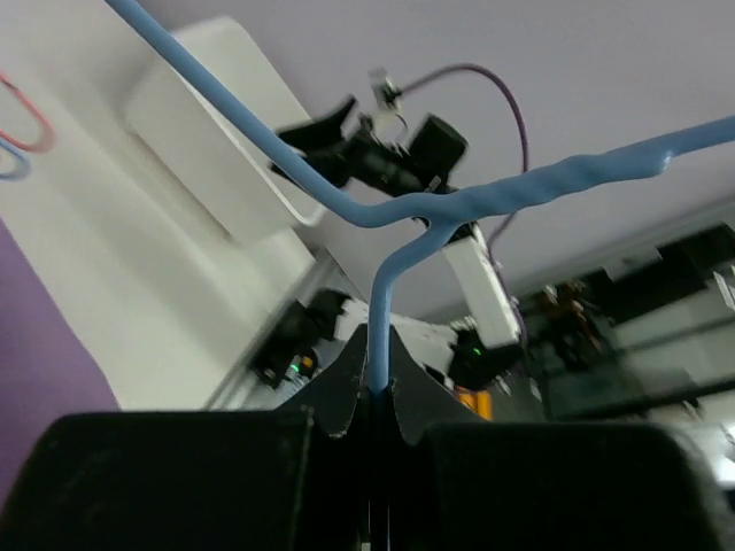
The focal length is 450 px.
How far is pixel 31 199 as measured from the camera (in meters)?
0.563

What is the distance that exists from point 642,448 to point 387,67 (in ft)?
2.993

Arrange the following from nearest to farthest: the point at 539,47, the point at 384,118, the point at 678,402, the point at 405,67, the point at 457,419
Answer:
the point at 457,419 → the point at 384,118 → the point at 539,47 → the point at 405,67 → the point at 678,402

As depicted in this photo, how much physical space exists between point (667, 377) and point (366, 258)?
2.741 meters

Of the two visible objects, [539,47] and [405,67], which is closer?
[539,47]

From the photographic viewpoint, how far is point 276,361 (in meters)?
0.778

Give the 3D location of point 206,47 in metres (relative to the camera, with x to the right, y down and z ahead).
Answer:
(-0.296, -0.404, 0.785)

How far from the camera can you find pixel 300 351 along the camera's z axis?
0.797 m

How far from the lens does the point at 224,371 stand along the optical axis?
2.301 ft

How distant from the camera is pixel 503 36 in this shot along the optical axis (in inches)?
30.22

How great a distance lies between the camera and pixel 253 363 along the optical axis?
752mm

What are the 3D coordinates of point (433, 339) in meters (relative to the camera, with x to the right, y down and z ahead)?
(0.097, 0.102, 0.729)

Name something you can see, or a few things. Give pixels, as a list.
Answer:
- blue hanger (458, 204)

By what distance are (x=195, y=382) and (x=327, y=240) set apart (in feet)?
1.668

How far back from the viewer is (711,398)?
7.751ft

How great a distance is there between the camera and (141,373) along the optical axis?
23.20 inches

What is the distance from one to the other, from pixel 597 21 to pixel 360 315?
2.030ft

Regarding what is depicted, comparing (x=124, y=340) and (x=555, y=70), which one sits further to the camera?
(x=555, y=70)
